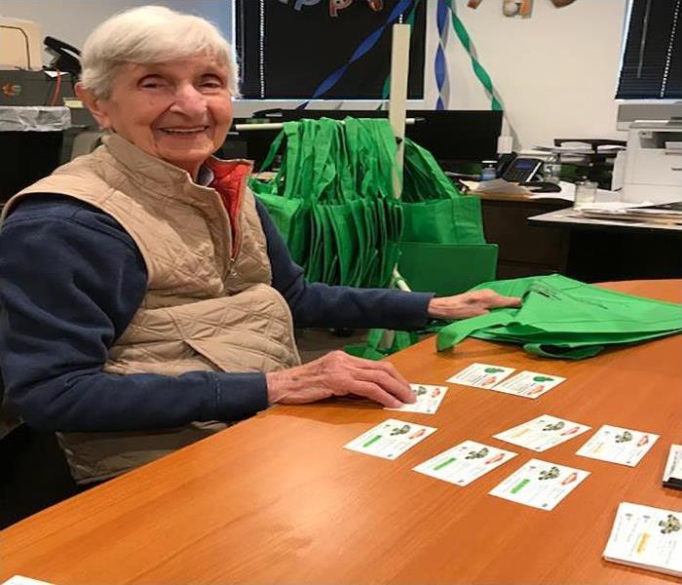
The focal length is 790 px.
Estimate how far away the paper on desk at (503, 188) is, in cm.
343.0
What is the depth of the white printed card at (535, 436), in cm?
101.0
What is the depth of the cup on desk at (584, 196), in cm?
313.1
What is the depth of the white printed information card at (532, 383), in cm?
118.4
